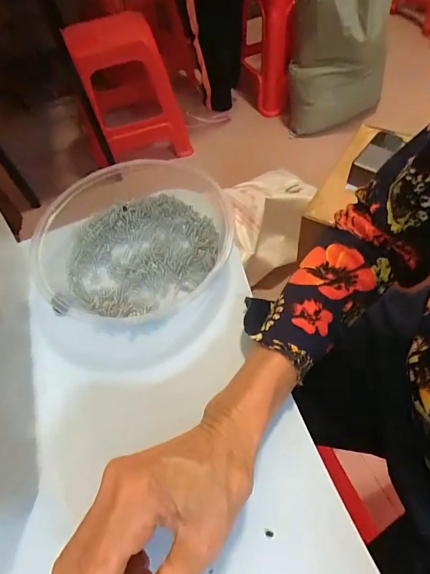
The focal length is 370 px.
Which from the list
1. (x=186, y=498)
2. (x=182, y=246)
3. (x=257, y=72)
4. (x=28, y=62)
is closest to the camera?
(x=186, y=498)

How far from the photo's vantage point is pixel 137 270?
1.177 feet

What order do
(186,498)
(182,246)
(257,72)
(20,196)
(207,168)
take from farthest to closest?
(257,72) > (207,168) > (20,196) > (182,246) > (186,498)

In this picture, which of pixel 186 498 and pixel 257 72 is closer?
pixel 186 498

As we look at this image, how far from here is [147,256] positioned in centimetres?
36.6

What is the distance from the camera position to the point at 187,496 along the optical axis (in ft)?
0.659

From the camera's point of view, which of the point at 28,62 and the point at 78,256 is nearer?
the point at 78,256

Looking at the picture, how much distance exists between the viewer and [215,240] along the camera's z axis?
1.193 feet

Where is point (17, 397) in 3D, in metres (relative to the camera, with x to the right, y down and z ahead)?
(-0.165, 0.092, 0.313)

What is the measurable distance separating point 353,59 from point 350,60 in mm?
11

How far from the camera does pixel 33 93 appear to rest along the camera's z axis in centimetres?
147.0

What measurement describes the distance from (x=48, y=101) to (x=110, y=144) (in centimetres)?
29.9

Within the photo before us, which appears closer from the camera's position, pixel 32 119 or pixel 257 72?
pixel 32 119

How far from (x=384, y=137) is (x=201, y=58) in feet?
3.273

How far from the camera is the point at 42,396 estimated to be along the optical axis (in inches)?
12.31

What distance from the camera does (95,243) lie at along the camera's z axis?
1.257ft

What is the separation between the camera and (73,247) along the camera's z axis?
377 mm

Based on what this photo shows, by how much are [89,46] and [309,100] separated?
889 millimetres

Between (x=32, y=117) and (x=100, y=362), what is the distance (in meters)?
1.658

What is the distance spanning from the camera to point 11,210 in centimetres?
155.0

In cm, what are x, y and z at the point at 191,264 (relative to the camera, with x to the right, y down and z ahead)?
(-2.3, -2.2, 36.0)

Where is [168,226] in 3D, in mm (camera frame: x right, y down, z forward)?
(-49, -64, 389)

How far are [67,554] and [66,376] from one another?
150mm
